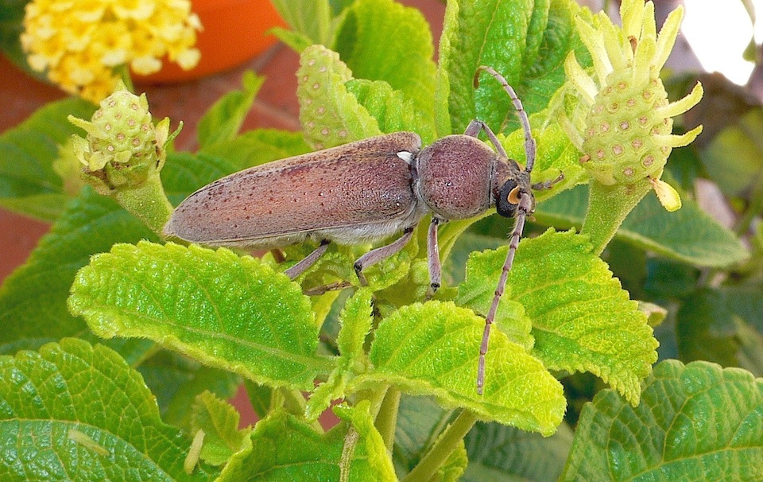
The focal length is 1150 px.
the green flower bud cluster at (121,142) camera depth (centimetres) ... 7.5
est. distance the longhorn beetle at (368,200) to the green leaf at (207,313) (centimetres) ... 2.6
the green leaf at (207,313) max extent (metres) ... 0.016
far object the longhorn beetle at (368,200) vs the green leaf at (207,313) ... longhorn beetle
